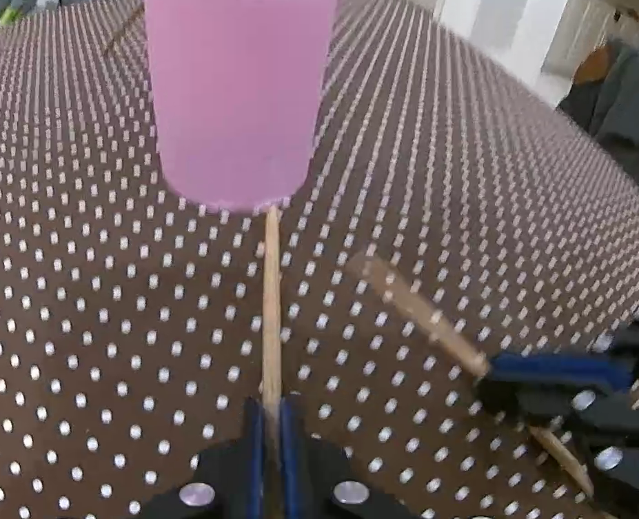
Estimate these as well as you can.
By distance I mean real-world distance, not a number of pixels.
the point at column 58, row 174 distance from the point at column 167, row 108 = 9 centimetres
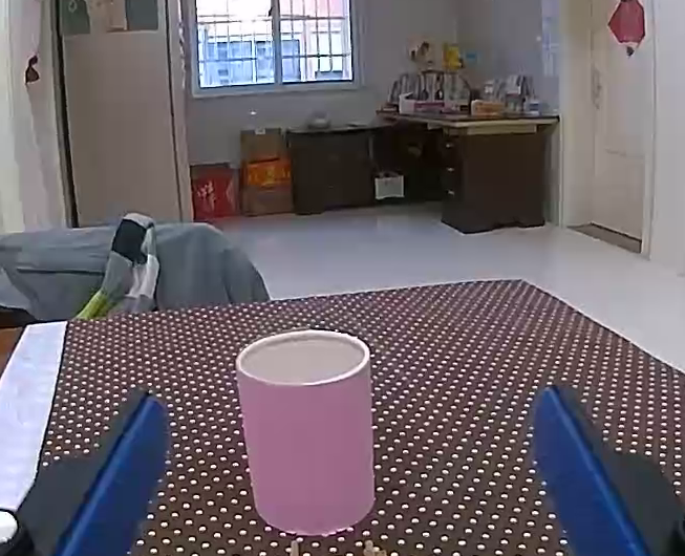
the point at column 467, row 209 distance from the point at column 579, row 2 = 147 centimetres
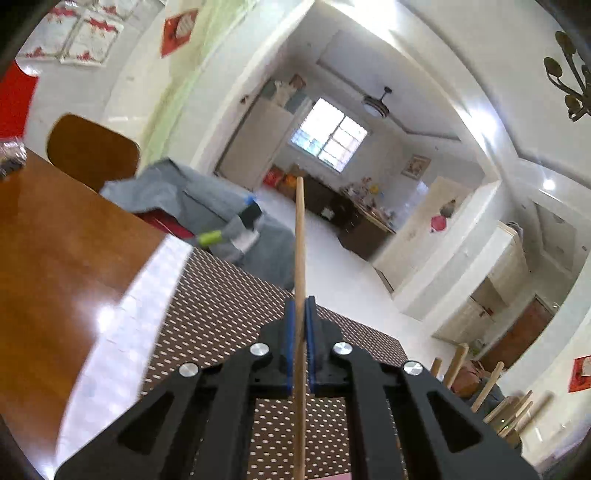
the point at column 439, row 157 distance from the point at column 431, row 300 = 248 centimetres
